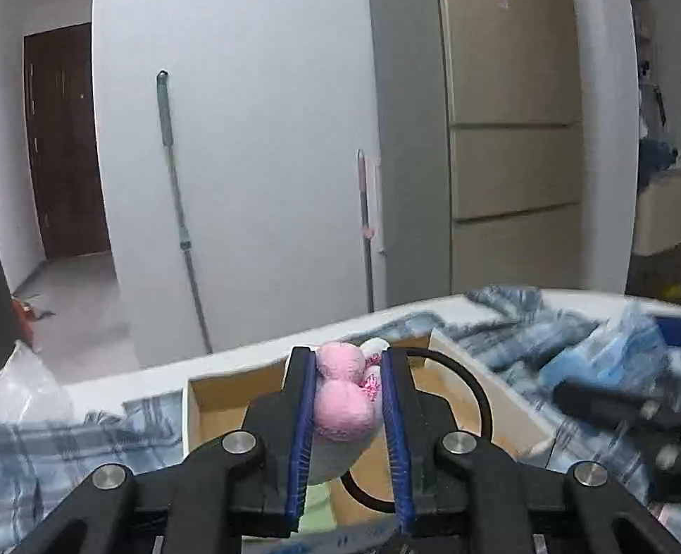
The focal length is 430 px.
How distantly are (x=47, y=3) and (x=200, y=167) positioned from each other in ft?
10.970

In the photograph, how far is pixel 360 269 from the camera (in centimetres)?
160.3

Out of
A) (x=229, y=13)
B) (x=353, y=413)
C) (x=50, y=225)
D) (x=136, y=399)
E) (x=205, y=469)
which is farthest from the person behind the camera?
(x=50, y=225)

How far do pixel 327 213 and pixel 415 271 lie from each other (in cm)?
36.7

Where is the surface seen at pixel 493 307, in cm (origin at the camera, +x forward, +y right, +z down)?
(56.3, 20.7, 4.3)

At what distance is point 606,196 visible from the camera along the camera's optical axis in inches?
55.20

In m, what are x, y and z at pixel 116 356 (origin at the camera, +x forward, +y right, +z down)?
(1.977, -1.140, 0.419)

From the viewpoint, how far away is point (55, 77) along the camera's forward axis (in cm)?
296.7

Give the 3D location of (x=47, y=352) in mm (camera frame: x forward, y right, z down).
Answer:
(1976, -1618, 443)

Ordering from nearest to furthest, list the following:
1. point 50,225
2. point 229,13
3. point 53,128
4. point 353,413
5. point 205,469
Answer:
point 205,469, point 353,413, point 229,13, point 53,128, point 50,225

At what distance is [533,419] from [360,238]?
1309 millimetres

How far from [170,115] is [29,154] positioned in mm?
3053

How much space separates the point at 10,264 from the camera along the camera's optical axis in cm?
263.4

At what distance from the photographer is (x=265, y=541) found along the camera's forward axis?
7.91 inches

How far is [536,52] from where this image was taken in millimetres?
1025

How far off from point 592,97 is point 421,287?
38.48 inches

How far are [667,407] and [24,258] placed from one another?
12.959ft

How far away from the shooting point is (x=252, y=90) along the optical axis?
1282 millimetres

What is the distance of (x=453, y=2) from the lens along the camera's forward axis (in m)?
0.907

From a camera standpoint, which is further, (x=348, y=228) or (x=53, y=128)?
(x=53, y=128)

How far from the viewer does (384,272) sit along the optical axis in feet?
5.393

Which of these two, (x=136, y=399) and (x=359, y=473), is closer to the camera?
(x=359, y=473)

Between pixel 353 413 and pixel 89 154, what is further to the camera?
pixel 89 154
